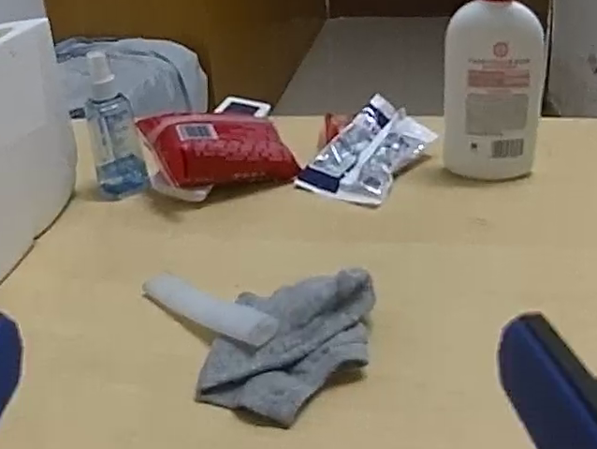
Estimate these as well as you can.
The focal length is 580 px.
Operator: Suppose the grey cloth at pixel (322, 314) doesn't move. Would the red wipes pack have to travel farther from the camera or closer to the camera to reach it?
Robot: closer
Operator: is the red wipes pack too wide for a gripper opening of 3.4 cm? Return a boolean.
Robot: true
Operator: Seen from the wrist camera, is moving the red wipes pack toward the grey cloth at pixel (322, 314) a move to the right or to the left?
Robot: right
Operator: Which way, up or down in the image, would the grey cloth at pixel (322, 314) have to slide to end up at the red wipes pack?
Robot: up
